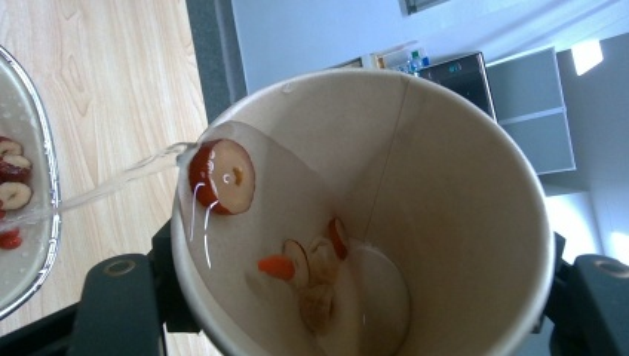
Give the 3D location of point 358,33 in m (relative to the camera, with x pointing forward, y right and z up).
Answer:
(1.423, 0.197, 0.639)

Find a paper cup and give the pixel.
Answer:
(414, 215)

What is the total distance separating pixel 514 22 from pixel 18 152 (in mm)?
1674

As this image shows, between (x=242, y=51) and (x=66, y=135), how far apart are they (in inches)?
58.64

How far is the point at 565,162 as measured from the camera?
1.77 m

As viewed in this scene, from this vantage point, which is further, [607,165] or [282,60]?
[607,165]

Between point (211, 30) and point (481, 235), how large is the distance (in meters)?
1.75

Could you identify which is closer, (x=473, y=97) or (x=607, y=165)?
(x=473, y=97)

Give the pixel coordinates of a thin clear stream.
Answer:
(112, 184)

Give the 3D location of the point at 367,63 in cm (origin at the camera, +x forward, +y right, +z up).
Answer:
(142.5, 23.7, 50.8)

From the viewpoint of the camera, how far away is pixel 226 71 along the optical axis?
5.337 ft

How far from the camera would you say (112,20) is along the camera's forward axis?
0.37 metres

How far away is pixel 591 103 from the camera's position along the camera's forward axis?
6.214 ft

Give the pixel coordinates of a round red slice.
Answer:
(221, 177)

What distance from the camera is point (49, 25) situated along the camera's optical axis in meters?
0.30

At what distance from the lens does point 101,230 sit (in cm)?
31.1

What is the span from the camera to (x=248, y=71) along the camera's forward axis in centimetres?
163.9

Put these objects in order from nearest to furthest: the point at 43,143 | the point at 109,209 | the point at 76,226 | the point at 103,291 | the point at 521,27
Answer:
the point at 103,291 < the point at 43,143 < the point at 76,226 < the point at 109,209 < the point at 521,27

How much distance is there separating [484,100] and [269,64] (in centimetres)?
110.3

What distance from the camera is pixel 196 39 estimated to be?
57.61 inches
